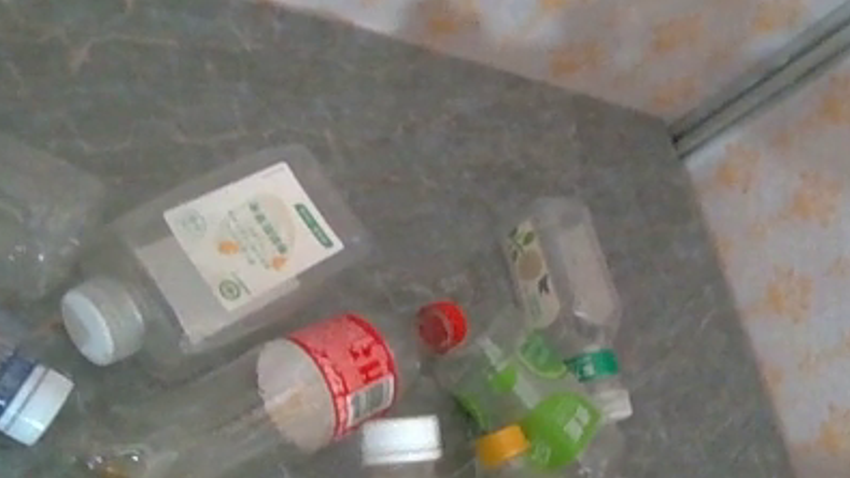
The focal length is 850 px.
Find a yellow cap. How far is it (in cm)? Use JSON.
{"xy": [508, 442], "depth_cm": 50.0}
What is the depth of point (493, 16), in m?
0.685
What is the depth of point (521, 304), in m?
0.613
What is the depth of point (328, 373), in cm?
42.4
